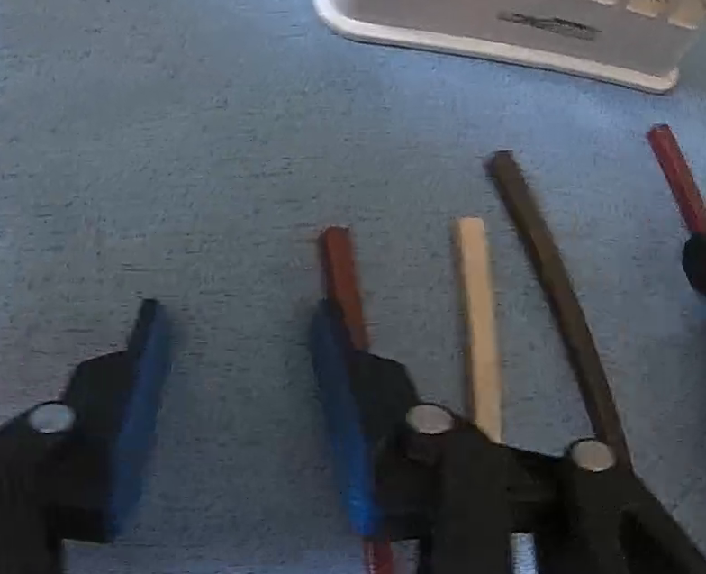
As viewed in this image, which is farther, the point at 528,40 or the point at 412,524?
the point at 528,40

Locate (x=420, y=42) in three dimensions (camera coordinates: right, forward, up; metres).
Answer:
(0.023, 0.160, 0.074)

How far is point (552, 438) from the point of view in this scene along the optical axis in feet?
0.45

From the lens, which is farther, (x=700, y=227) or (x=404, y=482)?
(x=700, y=227)

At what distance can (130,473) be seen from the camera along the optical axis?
7.3 cm

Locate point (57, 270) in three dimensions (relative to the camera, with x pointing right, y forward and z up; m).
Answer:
(-0.072, 0.122, 0.002)

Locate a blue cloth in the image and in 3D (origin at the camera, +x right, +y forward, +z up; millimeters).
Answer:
[127, 102], at (-62, 137, 50)

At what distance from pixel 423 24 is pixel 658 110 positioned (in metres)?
0.09

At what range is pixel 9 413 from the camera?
0.365 ft

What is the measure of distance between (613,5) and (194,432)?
0.541 ft

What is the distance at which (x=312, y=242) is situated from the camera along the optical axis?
13.9 cm

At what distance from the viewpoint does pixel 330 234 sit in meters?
0.14

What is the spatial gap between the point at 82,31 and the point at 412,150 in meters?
0.10

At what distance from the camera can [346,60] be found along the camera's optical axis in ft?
0.51

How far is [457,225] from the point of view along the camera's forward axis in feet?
0.48

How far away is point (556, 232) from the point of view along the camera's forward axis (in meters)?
0.15

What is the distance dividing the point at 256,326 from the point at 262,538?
2.01 inches

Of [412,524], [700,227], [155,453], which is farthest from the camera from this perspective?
[700,227]
